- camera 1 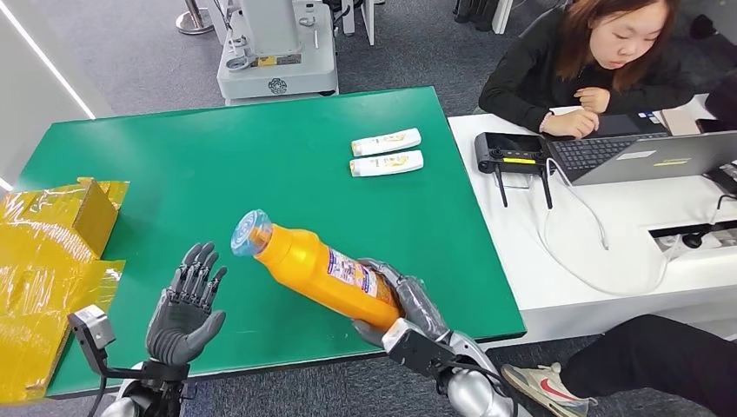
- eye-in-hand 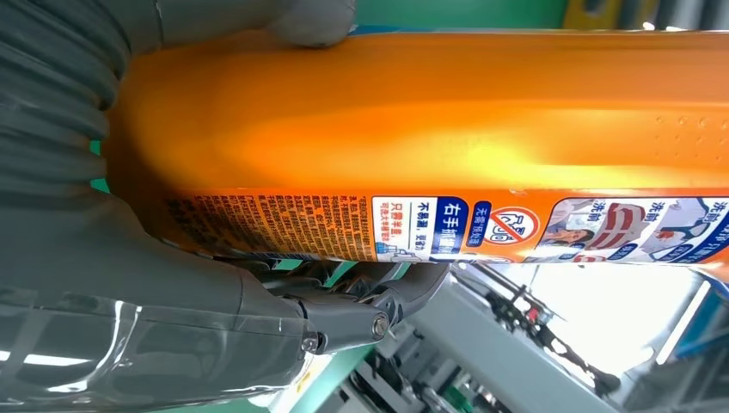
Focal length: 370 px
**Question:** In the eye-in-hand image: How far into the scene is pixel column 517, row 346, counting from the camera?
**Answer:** 104.7 cm

